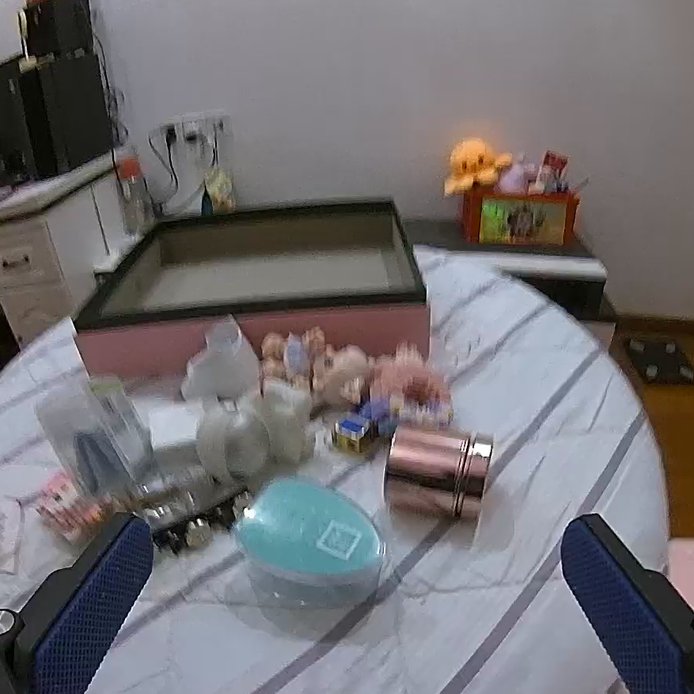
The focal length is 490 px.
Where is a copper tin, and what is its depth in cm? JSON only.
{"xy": [436, 475], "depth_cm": 23.8}
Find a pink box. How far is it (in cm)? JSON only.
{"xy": [270, 282], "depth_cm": 48.7}
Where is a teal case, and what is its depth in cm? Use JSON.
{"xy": [313, 543], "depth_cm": 21.1}
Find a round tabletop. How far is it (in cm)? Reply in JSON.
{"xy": [444, 669], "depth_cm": 18.6}
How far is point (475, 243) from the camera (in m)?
1.340
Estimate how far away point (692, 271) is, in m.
1.507
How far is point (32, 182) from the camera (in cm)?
117.8
